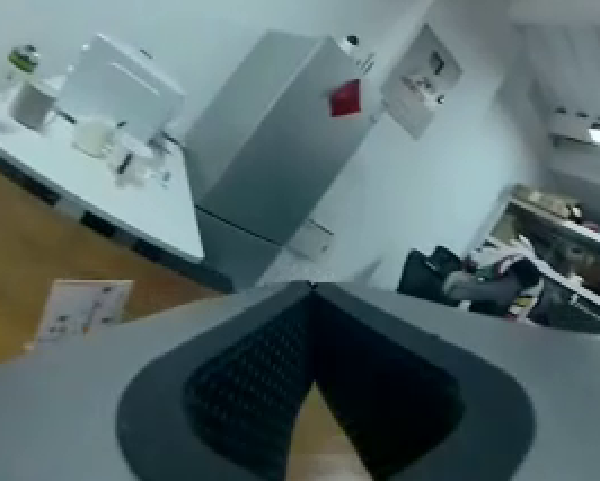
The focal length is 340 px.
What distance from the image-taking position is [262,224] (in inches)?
60.01

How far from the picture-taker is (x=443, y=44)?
1814 mm

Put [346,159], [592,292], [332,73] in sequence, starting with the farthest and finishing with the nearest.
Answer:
[592,292]
[346,159]
[332,73]

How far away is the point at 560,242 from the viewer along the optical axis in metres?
2.896

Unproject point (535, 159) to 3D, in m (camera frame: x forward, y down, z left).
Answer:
(3.026, -0.686, -2.421)

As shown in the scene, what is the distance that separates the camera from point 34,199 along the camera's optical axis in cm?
55.7

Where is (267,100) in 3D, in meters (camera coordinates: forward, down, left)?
(1.229, -0.532, 0.130)

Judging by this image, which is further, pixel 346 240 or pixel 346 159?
pixel 346 240

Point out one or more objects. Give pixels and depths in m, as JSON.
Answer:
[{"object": "card stand", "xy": [84, 312], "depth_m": 0.340}]

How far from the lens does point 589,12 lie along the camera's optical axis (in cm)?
136.1

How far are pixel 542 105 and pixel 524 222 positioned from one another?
1178mm

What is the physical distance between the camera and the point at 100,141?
2.538 ft

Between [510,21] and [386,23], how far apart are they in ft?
3.510

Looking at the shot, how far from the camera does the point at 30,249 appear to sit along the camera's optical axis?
0.472 metres

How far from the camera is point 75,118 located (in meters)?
0.820

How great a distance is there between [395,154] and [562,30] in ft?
5.651

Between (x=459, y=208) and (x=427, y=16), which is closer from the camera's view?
(x=427, y=16)

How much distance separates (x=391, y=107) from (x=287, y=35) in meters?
0.842
